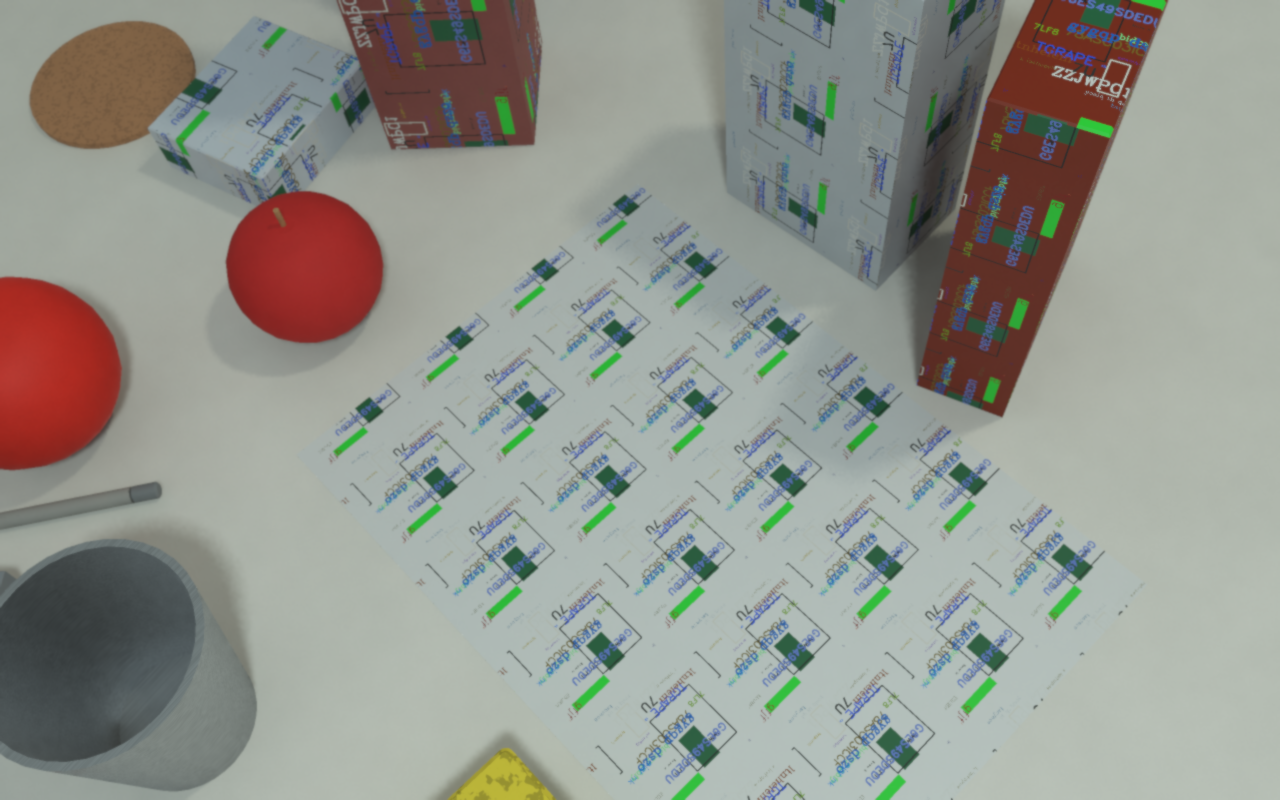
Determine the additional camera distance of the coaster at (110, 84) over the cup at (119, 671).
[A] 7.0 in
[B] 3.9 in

A

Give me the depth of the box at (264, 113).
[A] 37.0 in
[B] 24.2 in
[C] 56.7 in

B

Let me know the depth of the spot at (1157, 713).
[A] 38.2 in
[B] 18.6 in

B

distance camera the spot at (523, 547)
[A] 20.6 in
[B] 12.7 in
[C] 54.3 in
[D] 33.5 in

A

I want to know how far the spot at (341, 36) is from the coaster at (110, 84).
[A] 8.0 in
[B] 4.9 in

B

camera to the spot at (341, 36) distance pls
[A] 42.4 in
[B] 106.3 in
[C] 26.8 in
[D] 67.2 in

C

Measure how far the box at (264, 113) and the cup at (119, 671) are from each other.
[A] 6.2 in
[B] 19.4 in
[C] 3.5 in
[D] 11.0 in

D

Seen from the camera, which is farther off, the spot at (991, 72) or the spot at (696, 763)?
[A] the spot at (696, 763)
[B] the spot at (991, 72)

B

